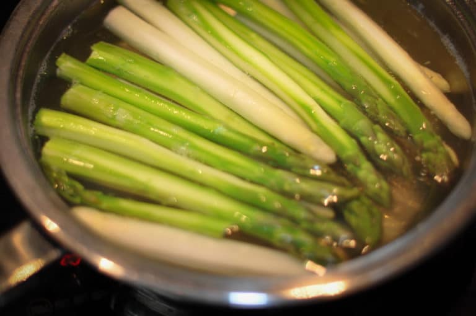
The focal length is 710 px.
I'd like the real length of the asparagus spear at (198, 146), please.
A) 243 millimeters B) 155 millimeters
B)
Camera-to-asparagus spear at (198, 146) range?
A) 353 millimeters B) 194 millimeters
A)
